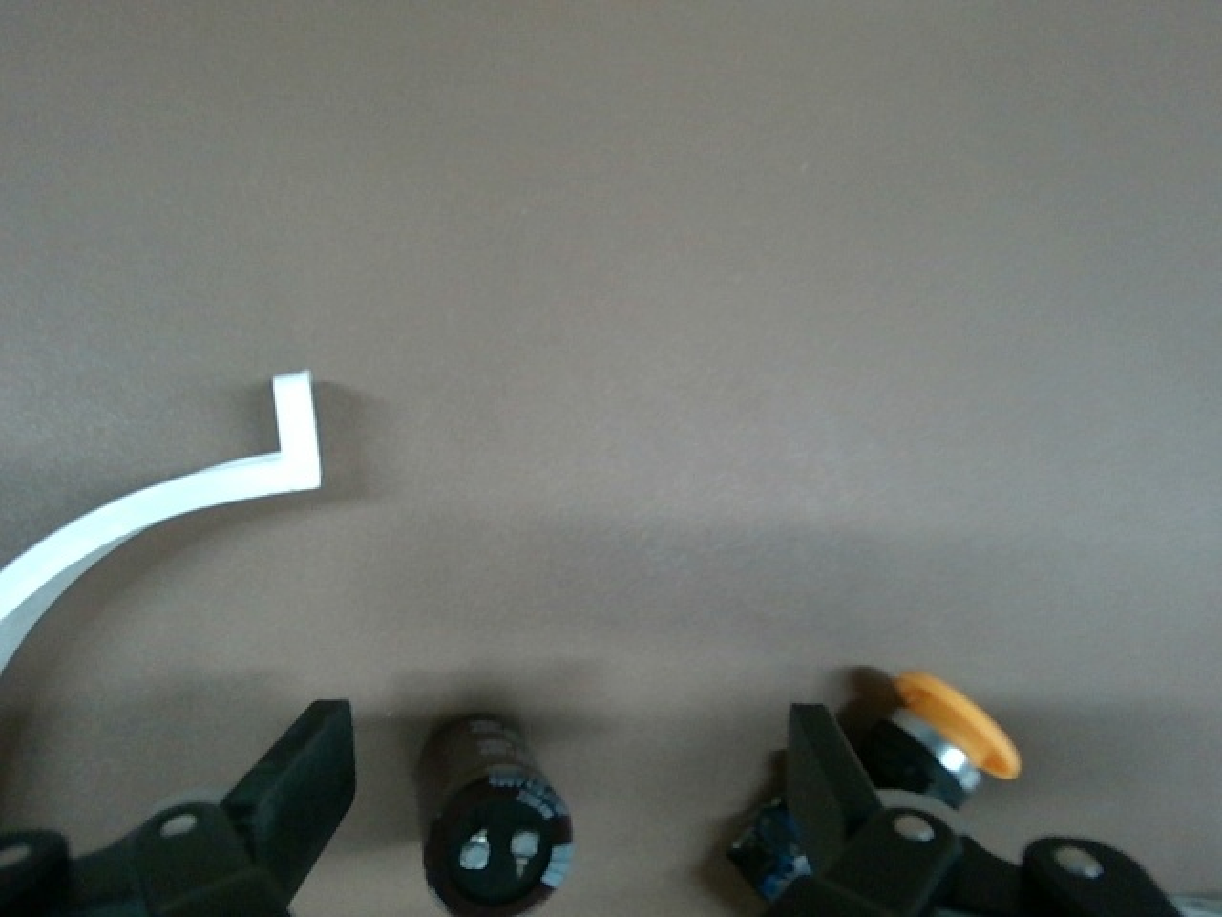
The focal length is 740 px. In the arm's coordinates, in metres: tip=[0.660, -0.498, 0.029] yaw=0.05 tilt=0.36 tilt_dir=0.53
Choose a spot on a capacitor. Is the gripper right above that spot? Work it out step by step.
Capacitor: pixel (499, 837)
Where the gripper would land: (543, 715)
Offset right in the image ~ -0.019 m
Offset up in the image ~ -0.011 m
Image right, in the arm's axes = (cos(yaw), sin(yaw)) = (cos(0.05), sin(0.05)) = (0.999, 0.050)
Image up, in the arm's axes = (-sin(yaw), cos(yaw)) = (-0.050, 0.999)
Move = offset right * image right + offset up * image up = -0.019 * (0.999, 0.050) + (-0.011) * (-0.050, 0.999) = (-0.018, -0.012) m
Goal = tip + move = (0.660, -0.498) + (-0.018, -0.012) = (0.642, -0.510) m
Distance to move = sqrt((-0.018)**2 + (-0.012)**2) = 0.022 m
Lined up (within 0.02 m)? 0.022 >= 0.02, so no
